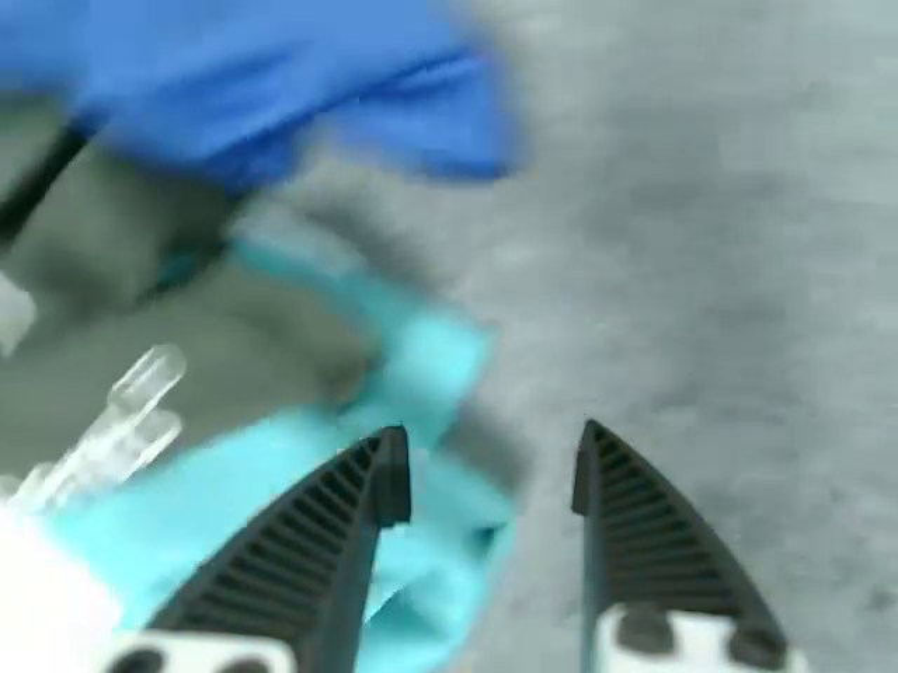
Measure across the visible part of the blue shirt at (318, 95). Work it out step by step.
Actual size ≈ 14.9 cm
Endpoints: (65, 95), (503, 95)
Size in the image = 503 - 65 = 438 px
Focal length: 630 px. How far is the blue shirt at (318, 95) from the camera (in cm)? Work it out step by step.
Depth = focal length × actual size / size in the image = 630 × 14.9 / 438 = 21.4 cm
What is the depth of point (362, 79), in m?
0.21
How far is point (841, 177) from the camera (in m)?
0.25
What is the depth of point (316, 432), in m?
0.20
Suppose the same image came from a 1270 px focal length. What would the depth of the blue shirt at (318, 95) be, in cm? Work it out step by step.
Depth = focal length × actual size / size in the image = 1270 × 14.9 / 438 = 43.2 cm
